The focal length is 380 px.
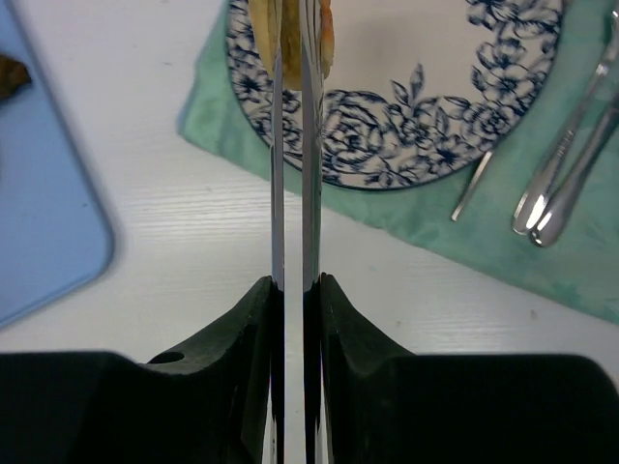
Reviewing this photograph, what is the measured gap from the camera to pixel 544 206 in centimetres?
25.2

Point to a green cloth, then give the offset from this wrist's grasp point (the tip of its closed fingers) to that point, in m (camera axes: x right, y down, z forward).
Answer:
(580,262), offset (0.183, -0.001, 0.101)

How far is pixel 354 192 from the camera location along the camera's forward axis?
270 mm

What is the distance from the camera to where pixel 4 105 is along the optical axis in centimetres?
32.8

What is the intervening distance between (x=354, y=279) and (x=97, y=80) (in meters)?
0.266

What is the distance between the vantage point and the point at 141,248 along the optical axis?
1.028ft

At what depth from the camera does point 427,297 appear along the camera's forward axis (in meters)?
0.273

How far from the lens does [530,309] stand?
0.853ft

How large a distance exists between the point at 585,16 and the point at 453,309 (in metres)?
0.207

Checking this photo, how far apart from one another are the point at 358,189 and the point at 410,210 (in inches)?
1.61

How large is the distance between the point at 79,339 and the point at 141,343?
6.0 cm

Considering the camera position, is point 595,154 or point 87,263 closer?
point 595,154

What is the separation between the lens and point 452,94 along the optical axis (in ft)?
0.829

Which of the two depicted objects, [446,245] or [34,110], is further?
[34,110]

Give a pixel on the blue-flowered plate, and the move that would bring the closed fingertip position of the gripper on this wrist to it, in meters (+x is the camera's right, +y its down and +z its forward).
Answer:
(426,107), offset (0.082, -0.105, 0.108)

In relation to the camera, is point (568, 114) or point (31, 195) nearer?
point (568, 114)

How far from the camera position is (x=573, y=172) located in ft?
0.813

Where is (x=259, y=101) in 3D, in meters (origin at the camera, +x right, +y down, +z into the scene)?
(-0.037, -0.094, 0.270)

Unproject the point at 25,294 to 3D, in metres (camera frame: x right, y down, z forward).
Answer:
(-0.253, 0.053, 0.335)
